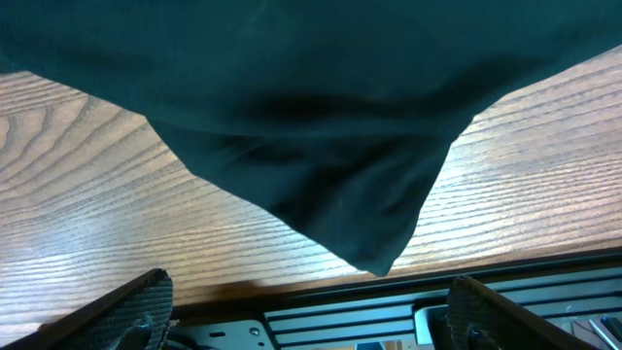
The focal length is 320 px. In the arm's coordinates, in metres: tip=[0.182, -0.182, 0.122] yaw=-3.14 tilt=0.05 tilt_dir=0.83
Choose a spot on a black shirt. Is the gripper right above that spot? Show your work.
Black shirt: at (321, 146)
Where the gripper would land: (318, 135)
Offset right in the image ≈ 0.002 m
Offset up in the image ≈ -0.008 m
Image right, in the arm's axes = (cos(yaw), sin(yaw)) = (cos(-3.14), sin(-3.14)) = (-1.000, -0.002)
Image up, in the arm's axes = (-sin(yaw), cos(yaw)) = (0.002, -1.000)
Move = offset right * image right + offset up * image up = 0.002 * (-1.000, -0.002) + (-0.008) * (0.002, -1.000) = (-0.002, 0.008) m
New position = tip + move = (0.182, -0.182) + (-0.002, 0.008) = (0.180, -0.174) m
Length of the move = sqrt((-0.002)^2 + 0.008^2) = 0.008 m
Lined up (within 0.02 m)? 0.008 < 0.02, so yes
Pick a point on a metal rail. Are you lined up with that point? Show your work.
Metal rail: at (390, 316)
Where the gripper would land: (318, 135)
Offset right in the image ≈ 0.066 m
Offset up in the image ≈ -0.161 m
Image right, in the arm's axes = (cos(yaw), sin(yaw)) = (cos(-3.14), sin(-3.14)) = (-1.000, -0.002)
Image up, in the arm's axes = (-sin(yaw), cos(yaw)) = (0.002, -1.000)
Move = offset right * image right + offset up * image up = 0.066 * (-1.000, -0.002) + (-0.161) * (0.002, -1.000) = (-0.066, 0.161) m
New position = tip + move = (0.182, -0.182) + (-0.066, 0.161) = (0.116, -0.021) m
Length of the move = sqrt((-0.066)^2 + 0.161^2) = 0.174 m
Lined up (within 0.02 m)? 0.174 >= 0.02, so no
